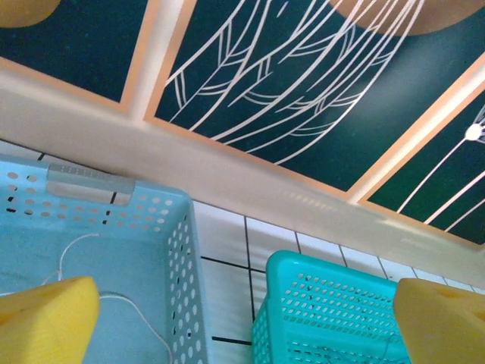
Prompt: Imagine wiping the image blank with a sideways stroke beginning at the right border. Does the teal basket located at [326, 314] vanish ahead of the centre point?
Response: yes

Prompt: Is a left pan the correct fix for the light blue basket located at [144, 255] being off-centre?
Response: yes

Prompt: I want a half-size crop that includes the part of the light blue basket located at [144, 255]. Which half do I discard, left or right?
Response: right

